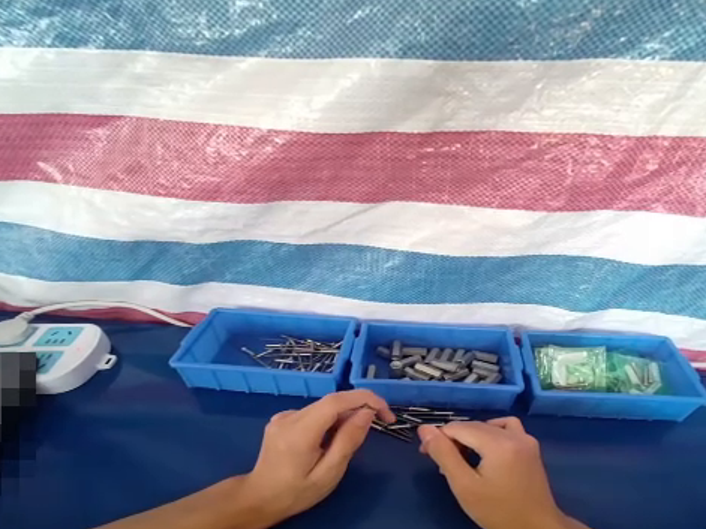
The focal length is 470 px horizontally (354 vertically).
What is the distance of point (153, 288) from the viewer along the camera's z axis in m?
0.512

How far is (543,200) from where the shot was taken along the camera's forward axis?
34.4cm

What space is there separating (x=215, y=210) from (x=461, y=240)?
0.197 m

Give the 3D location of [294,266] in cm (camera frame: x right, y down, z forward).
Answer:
(-5.2, 0.5, 44.3)

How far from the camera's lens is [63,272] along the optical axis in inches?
19.66

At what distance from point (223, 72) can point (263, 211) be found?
0.412ft

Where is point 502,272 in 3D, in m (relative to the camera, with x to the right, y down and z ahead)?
(0.132, 0.010, 0.399)

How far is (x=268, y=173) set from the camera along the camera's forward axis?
35.4cm

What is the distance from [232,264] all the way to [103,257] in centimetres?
11.7

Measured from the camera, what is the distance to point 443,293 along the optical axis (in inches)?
16.66

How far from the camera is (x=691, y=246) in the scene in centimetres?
34.7

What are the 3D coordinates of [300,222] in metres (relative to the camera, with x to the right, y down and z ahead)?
(-0.041, -0.044, 0.400)

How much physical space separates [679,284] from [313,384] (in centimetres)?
34.0

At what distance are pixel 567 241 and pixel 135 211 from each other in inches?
13.92

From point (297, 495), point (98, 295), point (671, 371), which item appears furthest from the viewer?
point (98, 295)

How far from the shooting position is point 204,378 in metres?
0.426

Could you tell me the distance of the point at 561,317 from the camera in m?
0.421

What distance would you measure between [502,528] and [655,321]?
28.2cm

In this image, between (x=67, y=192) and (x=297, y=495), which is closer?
(x=297, y=495)

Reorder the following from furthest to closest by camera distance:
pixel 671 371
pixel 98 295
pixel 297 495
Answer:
pixel 98 295
pixel 671 371
pixel 297 495

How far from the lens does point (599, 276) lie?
0.385m
